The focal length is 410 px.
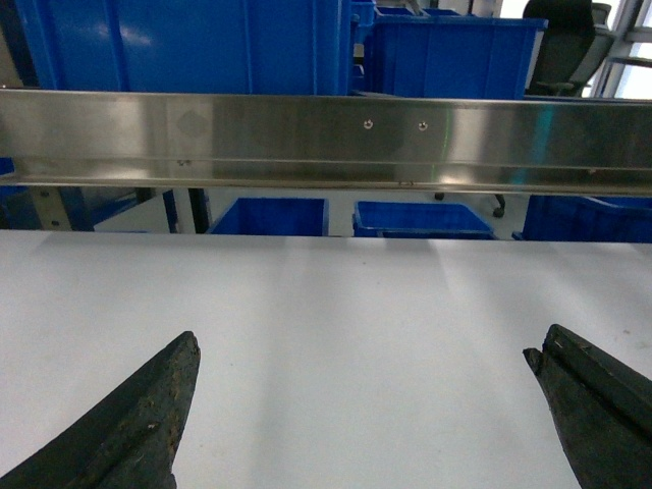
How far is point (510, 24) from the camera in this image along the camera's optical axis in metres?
0.830

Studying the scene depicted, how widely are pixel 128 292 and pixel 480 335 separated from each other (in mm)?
364

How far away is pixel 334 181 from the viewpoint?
17.06 inches

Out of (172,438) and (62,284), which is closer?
(172,438)

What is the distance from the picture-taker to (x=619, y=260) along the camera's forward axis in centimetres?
52.6

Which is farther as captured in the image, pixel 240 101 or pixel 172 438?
pixel 240 101

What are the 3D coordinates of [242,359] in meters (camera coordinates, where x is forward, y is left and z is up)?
(0.361, 0.081, -0.092)

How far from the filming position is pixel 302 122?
1.365 ft

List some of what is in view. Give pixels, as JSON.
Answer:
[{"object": "shelf rack", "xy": [306, 138]}]

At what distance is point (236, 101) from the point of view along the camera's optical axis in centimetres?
40.6

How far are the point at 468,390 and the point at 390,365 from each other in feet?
0.217

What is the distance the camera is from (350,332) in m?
0.394

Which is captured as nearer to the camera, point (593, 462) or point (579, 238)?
point (593, 462)

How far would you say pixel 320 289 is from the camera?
45.3 cm

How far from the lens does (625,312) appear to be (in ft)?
1.424

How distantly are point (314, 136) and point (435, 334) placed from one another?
0.232m

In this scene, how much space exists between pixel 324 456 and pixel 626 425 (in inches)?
9.57

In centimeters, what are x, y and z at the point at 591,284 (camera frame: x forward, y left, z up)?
(47.7, -29.7, -3.6)
